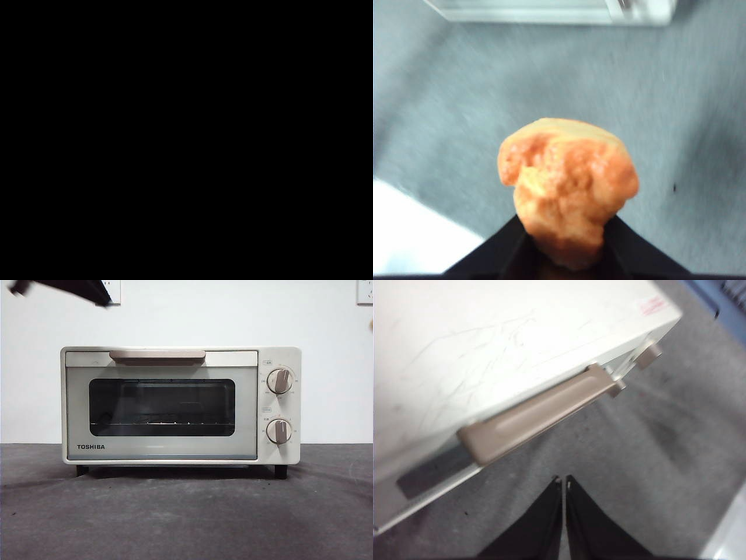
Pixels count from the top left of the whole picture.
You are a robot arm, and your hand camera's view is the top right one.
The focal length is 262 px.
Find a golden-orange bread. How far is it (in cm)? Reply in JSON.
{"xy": [568, 181], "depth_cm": 8.0}
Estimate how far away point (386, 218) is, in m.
0.412
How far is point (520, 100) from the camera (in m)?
0.363
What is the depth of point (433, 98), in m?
0.441
